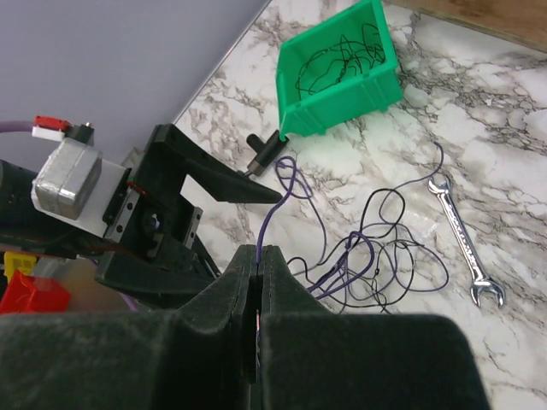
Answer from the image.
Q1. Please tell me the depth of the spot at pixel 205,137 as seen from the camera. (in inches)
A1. 24.7

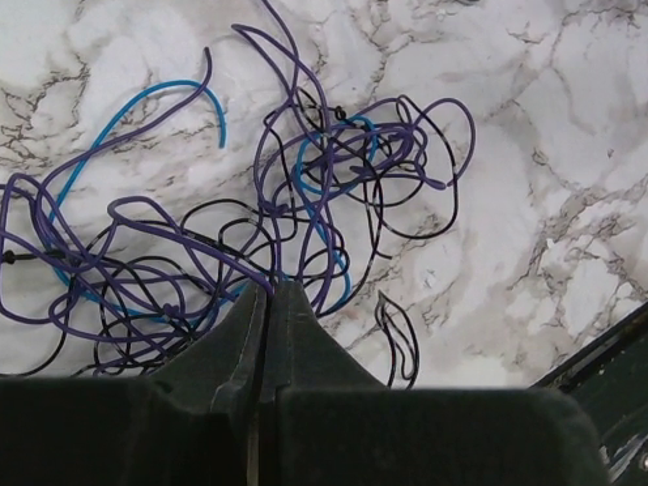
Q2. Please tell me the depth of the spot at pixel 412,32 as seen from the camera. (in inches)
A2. 10.2

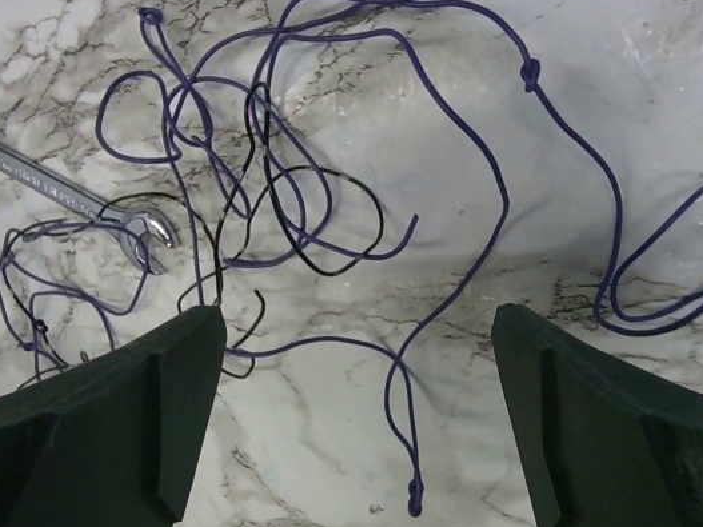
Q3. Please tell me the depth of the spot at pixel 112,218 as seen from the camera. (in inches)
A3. 9.6

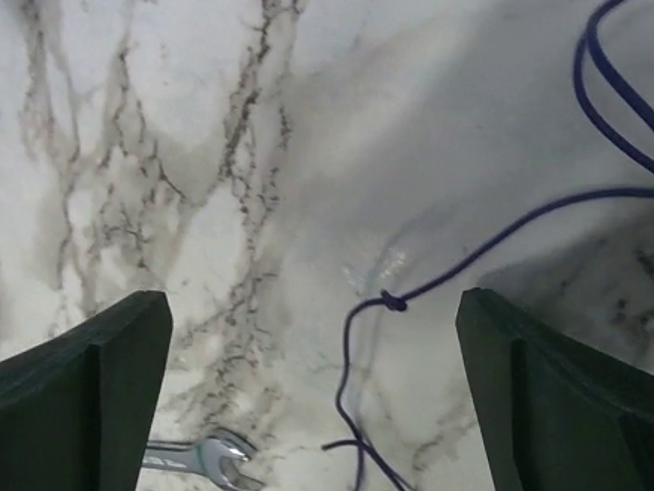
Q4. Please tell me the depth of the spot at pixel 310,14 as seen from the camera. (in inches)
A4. 5.7

